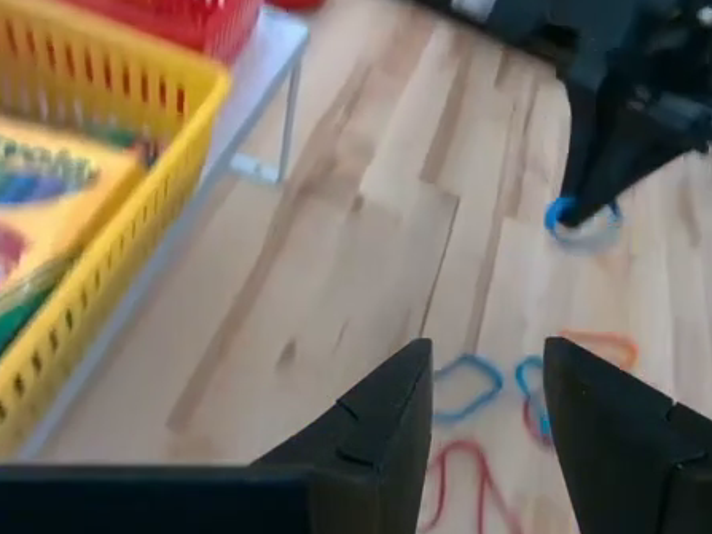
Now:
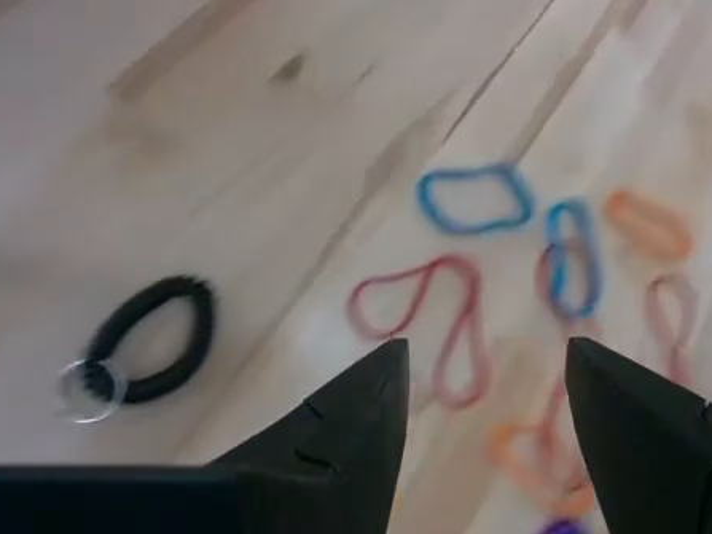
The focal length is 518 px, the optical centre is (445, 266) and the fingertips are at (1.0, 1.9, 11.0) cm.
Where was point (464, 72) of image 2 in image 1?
[409, 295]
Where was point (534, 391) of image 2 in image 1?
[564, 532]
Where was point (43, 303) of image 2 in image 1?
out of view
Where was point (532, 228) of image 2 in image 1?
[507, 391]
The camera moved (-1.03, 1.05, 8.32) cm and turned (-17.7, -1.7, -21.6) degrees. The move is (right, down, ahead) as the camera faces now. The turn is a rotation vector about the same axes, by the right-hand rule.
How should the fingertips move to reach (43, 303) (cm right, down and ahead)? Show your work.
Match in image 1: out of view, so can't triangulate
Depth by eye ≈ 20.3 cm
Right of the camera ≈ -16.0 cm
Down from the camera ≈ 1.5 cm
Offset = (right, down, depth) - fingertips = (-16.0, 1.5, 20.3) - (1.0, 1.9, 11.0) = (-17.0, -0.4, 9.3) cm
Is that point where the fingertips would close? no
